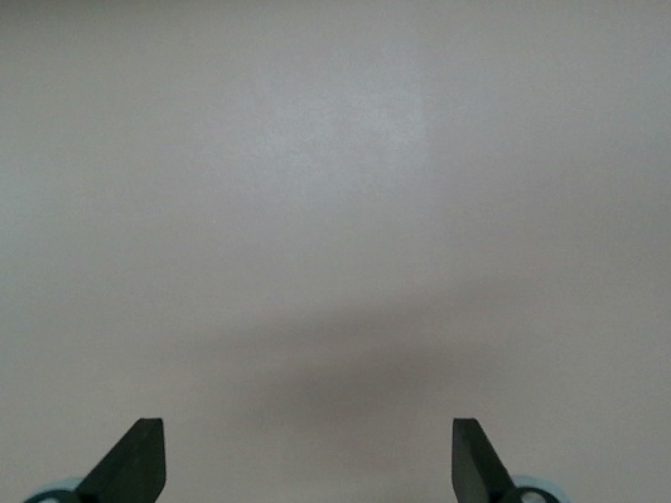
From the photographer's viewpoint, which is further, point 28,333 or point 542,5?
point 28,333

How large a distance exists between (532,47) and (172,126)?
1.429 feet

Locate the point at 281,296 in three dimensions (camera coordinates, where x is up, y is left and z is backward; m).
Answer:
(-0.055, 0.065, -0.597)

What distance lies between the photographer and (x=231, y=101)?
0.575 meters

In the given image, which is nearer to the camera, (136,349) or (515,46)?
(515,46)

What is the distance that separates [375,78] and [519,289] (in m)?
0.306

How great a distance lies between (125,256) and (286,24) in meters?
0.338

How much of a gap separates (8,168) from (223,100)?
27.5 cm

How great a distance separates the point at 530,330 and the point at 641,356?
0.466 ft

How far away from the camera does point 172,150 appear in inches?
22.90

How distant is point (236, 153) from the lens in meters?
0.581

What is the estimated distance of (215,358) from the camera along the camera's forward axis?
60.6 cm

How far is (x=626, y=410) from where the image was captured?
1.978 feet

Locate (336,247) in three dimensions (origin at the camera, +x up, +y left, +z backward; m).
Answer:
(0.005, -0.001, -0.590)

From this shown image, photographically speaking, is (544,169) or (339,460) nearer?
(544,169)

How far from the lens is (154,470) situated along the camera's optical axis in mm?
146

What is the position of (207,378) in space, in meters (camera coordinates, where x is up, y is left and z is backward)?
(-0.157, 0.158, -0.609)

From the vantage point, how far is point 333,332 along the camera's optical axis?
600mm

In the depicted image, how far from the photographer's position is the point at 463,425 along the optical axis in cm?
15.7

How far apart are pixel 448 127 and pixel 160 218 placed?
361 mm

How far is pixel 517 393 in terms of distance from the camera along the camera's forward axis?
1.979 feet
